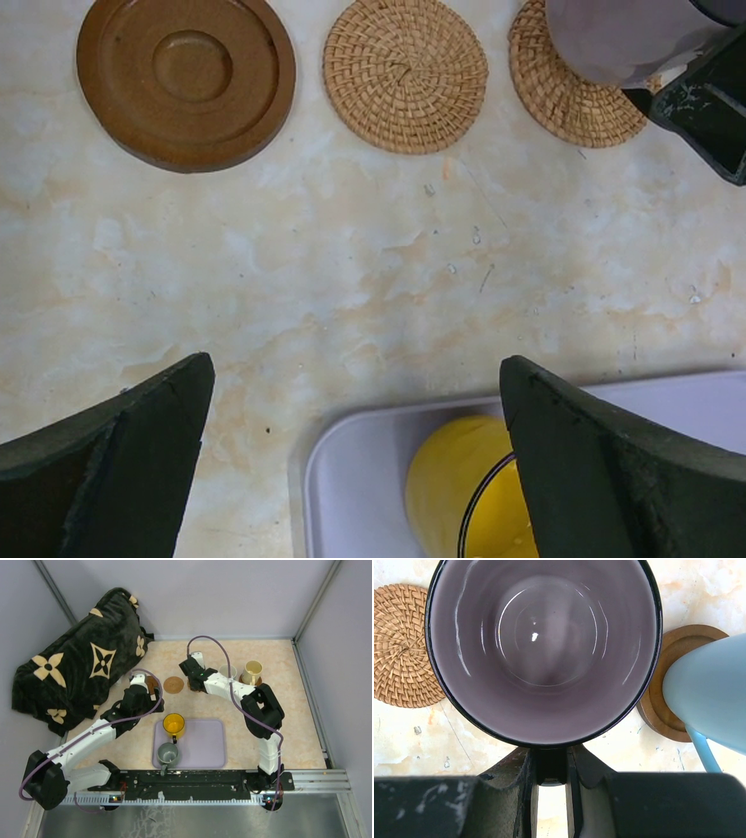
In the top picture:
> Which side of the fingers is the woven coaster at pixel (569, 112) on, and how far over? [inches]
Right by 5.1 inches
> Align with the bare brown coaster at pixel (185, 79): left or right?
Left
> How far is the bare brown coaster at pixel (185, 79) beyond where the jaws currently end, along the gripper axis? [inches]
6.9 inches
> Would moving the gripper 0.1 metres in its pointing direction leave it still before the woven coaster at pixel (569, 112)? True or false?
True
